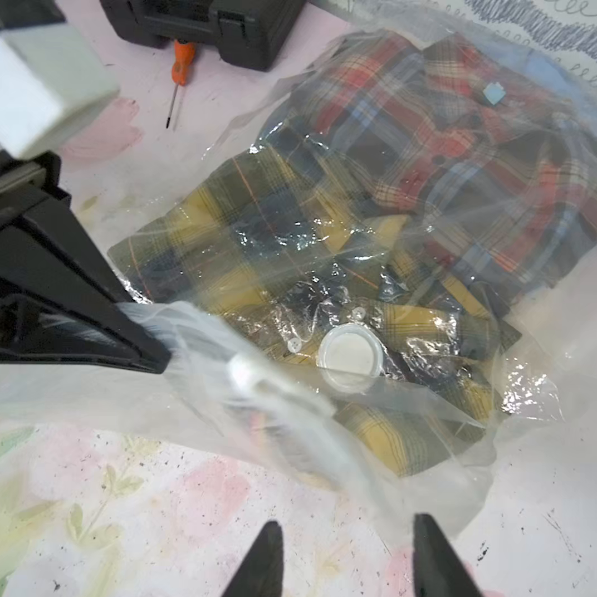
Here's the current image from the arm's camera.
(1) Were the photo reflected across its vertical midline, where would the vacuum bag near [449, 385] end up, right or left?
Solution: Left.
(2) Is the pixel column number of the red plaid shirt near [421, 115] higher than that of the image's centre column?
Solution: Yes.
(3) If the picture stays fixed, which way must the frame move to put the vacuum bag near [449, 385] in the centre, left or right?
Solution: Right.
